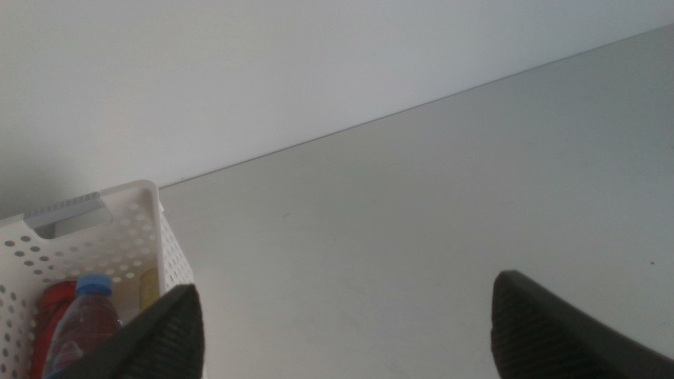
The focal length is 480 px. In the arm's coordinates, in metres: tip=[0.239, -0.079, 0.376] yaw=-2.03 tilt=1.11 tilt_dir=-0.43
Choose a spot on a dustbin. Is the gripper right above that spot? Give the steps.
Dustbin: pixel (126, 226)
Spot straight below the gripper: below the image
Offset right in the image ~ -0.242 m
Offset up in the image ~ 0.255 m
Image right, in the arm's axes = (cos(yaw), sin(yaw)) = (cos(-2.03), sin(-2.03)) = (-0.443, -0.896)
Image up, in the arm's axes = (-sin(yaw), cos(yaw)) = (0.896, -0.443)
Move = offset right * image right + offset up * image up = -0.242 * (-0.443, -0.896) + 0.255 * (0.896, -0.443) = (0.336, 0.104) m
New position = tip + move = (0.239, -0.079) + (0.336, 0.104) = (0.575, 0.025) m
Distance to move = sqrt(0.336**2 + 0.104**2) = 0.352 m
Lined up (within 0.02 m)? 0.352 >= 0.02, so no
